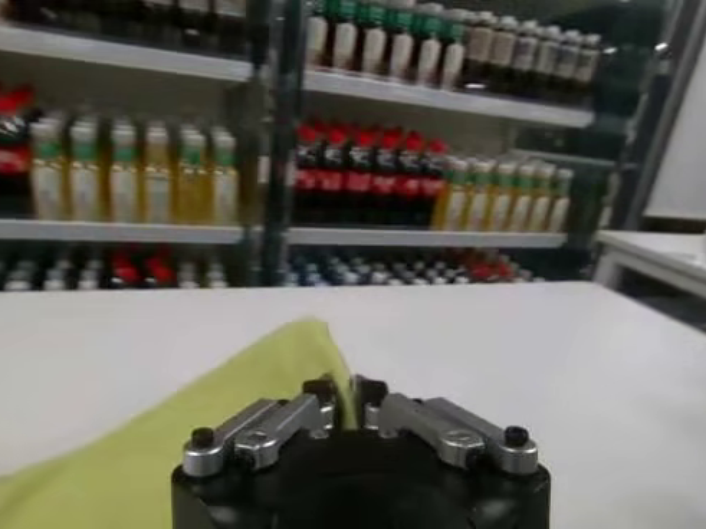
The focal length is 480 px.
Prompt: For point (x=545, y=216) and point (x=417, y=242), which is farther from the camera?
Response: point (x=545, y=216)

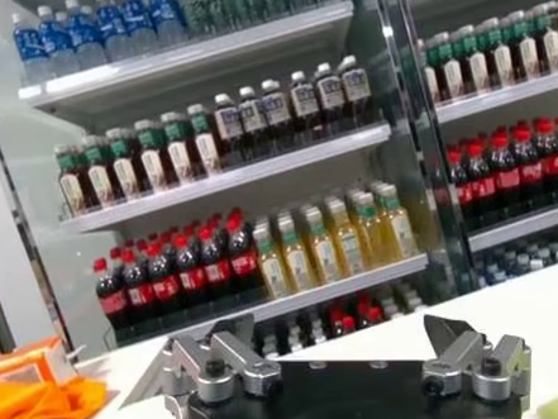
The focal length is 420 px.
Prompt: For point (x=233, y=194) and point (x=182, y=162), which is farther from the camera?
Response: point (x=233, y=194)

